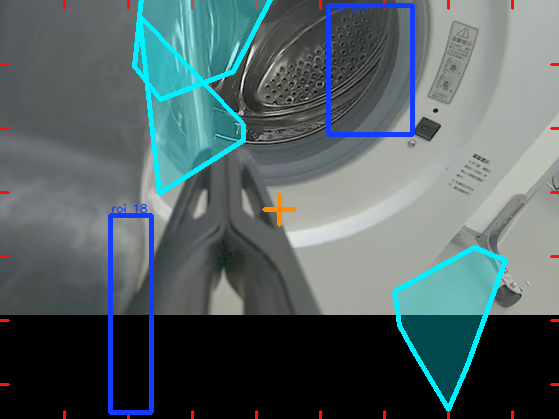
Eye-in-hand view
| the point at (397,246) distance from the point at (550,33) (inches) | 10.4 |
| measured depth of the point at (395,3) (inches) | 17.0 |
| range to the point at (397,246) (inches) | 21.7 |
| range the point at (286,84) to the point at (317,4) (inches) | 3.7 |
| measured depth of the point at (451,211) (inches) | 20.7 |
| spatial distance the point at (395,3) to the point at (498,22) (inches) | 3.6 |
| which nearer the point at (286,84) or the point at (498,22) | point at (498,22) |
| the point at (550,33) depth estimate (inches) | 16.9 |
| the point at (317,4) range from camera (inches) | 17.8 |
